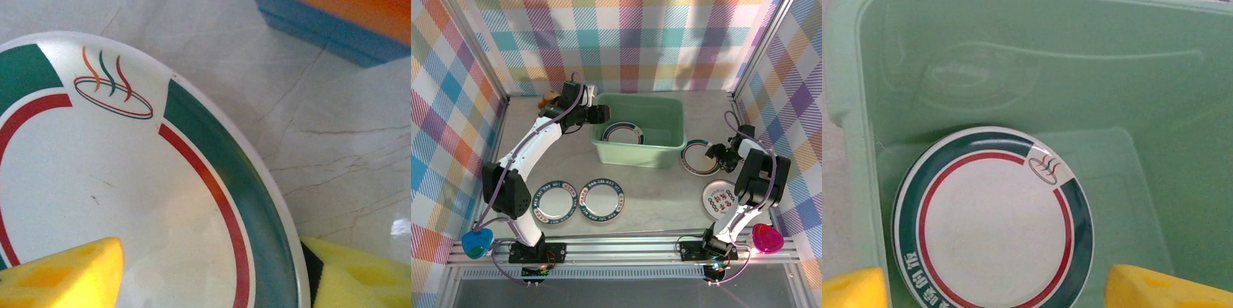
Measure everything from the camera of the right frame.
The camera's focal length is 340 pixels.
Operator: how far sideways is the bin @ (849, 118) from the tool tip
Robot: From here, 5.5 cm left.
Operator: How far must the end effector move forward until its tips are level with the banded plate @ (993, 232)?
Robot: Looks like 16.6 cm.
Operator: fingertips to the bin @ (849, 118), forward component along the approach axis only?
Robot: The bin @ (849, 118) is 5.5 cm ahead.
